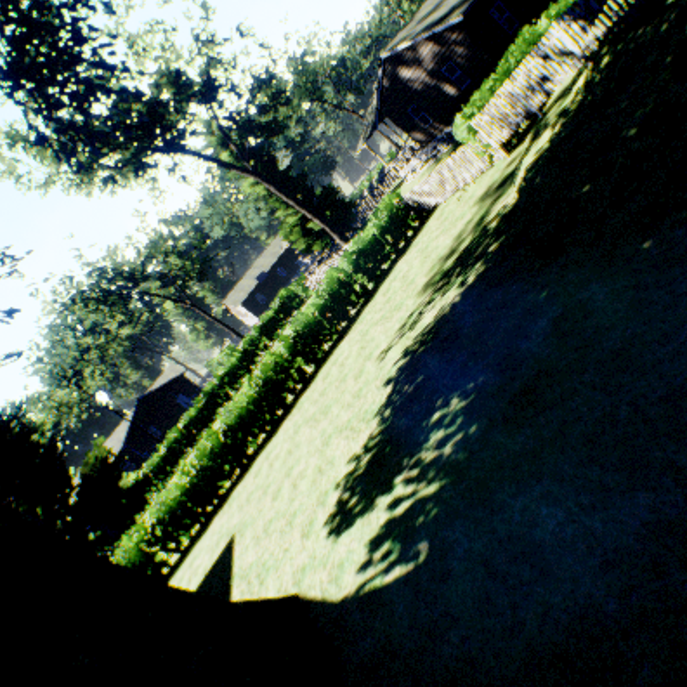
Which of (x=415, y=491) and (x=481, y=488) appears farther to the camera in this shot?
(x=415, y=491)

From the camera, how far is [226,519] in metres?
18.9

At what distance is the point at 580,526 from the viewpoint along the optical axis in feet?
17.5

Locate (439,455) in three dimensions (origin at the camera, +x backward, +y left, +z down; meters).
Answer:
(-8.82, -1.56, 1.78)

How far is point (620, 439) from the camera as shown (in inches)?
219

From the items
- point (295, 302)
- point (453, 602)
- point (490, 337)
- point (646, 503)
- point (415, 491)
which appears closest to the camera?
point (646, 503)

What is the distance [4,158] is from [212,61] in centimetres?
1460

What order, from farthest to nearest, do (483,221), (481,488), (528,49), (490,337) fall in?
(528,49), (483,221), (490,337), (481,488)

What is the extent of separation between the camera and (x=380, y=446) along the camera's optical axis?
11.3 metres

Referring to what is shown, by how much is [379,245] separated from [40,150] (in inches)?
798

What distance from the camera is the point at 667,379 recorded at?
550 centimetres

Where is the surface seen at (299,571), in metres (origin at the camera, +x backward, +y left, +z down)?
(-10.74, 0.78, 4.25)

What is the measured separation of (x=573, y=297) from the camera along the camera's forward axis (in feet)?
27.3

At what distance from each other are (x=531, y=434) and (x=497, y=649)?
8.52 ft

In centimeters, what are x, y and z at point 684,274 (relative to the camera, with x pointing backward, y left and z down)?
(-630, -412, -82)

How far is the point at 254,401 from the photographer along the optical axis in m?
22.3

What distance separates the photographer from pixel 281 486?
51.6 ft

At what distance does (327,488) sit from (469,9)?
2406cm

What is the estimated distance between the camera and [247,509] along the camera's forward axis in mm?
17440

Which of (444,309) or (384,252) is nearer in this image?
(444,309)

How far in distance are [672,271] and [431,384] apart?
5.40 metres

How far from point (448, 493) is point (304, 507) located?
578cm

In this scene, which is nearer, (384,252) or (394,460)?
(394,460)
